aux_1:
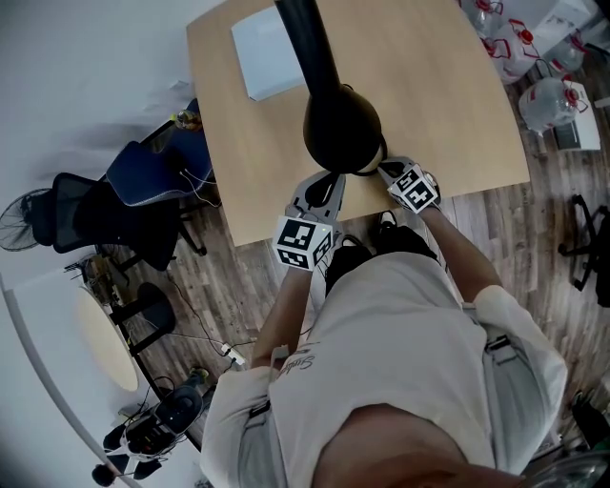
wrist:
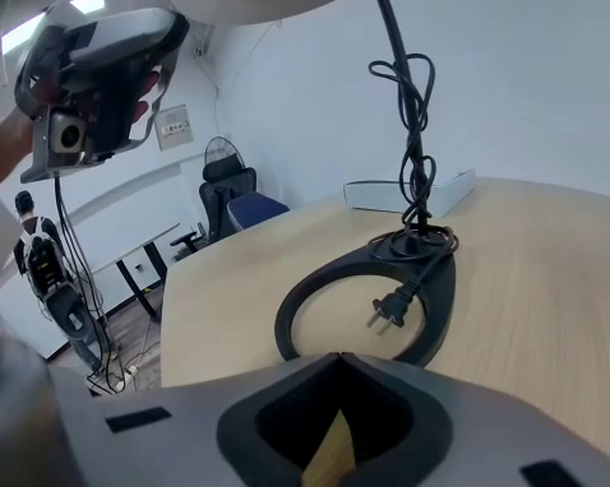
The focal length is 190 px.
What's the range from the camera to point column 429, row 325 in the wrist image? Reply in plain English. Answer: Roughly 11.1 cm from the viewpoint.
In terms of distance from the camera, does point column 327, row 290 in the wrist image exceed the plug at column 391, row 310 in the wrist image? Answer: Yep.
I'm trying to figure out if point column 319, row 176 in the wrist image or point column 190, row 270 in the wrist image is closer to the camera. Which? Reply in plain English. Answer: It looks like point column 190, row 270 in the wrist image is nearer.
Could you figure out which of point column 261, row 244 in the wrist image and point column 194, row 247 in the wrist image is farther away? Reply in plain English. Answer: It's point column 194, row 247 in the wrist image.
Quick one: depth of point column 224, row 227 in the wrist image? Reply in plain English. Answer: The camera is 137.2 cm from point column 224, row 227 in the wrist image.
